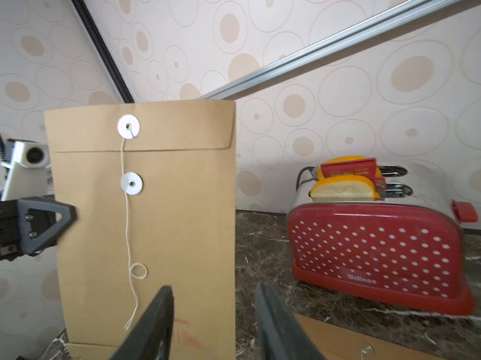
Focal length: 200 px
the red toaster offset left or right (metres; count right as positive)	+0.267
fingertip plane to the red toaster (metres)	0.183
